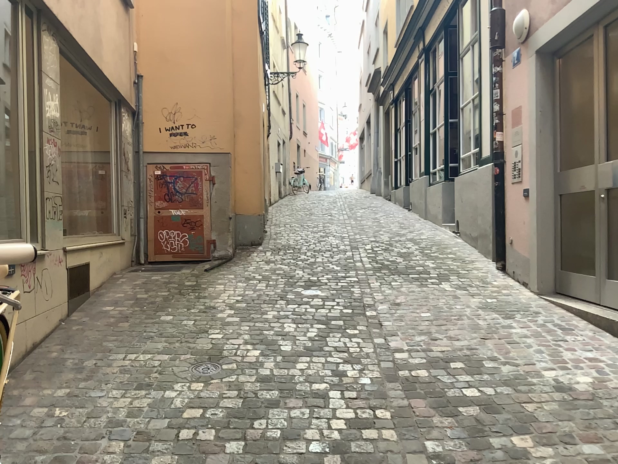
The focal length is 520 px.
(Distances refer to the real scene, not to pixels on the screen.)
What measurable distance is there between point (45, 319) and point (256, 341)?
1.41 metres

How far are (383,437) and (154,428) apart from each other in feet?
3.37

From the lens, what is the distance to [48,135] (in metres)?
3.59

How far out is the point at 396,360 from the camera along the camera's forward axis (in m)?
3.17

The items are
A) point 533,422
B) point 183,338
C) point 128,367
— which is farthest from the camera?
point 183,338

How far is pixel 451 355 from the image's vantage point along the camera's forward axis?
321 centimetres

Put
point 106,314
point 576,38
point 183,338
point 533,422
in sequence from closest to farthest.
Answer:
point 533,422
point 183,338
point 106,314
point 576,38

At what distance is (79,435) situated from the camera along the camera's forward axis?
2.26m

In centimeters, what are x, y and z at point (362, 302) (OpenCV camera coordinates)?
(51, 61, 450)

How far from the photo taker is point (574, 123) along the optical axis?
14.4 feet

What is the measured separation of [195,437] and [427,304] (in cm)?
267

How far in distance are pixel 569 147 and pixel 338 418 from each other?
3389 mm

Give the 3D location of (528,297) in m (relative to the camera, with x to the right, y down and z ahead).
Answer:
(2.05, 0.59, 4.70)

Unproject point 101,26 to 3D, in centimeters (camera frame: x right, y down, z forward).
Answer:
(-189, -191, 481)

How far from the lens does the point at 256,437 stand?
2246 mm

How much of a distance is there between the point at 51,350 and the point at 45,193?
1064 millimetres

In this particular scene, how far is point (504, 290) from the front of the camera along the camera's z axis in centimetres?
498

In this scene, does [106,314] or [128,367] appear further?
[106,314]

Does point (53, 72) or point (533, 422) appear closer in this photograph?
point (533, 422)

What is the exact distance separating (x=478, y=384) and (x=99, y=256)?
3566 millimetres

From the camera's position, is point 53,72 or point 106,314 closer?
point 53,72

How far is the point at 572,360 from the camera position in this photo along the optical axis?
3.05 metres

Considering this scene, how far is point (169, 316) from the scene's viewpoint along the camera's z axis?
401 cm
